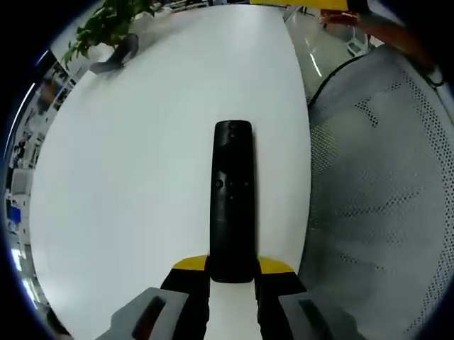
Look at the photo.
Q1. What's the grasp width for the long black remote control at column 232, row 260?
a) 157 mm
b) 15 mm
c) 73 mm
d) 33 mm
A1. d)

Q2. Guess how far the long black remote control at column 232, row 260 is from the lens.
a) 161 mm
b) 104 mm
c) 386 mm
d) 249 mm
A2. b)

